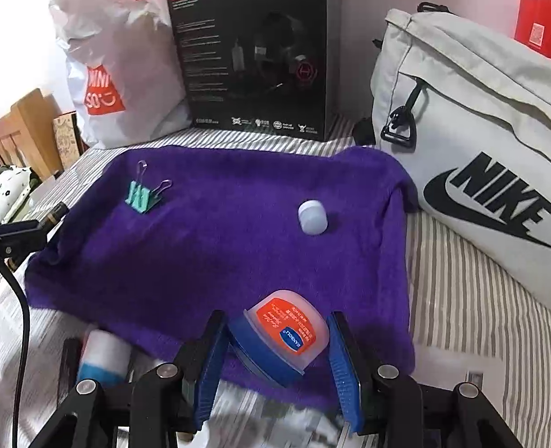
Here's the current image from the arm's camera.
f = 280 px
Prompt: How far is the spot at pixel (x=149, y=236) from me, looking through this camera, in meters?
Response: 0.257 m.

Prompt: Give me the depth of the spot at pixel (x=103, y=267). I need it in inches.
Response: 9.2 in.

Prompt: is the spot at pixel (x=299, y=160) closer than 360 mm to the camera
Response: Yes.

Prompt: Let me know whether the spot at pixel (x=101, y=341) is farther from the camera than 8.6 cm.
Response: Yes.

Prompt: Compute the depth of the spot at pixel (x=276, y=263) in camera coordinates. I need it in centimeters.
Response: 22.5 cm.

